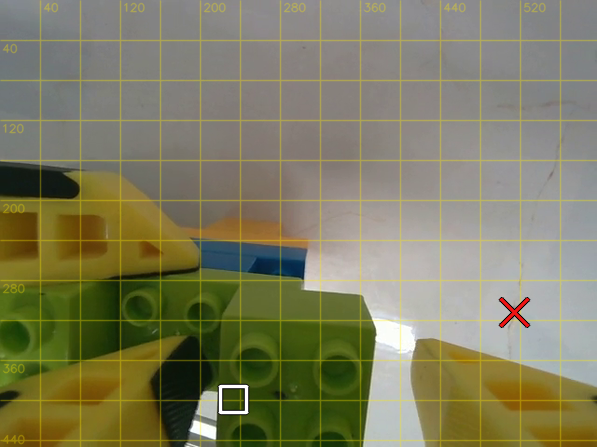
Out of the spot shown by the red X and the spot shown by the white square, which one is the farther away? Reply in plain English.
My answer is the spot shown by the red X.
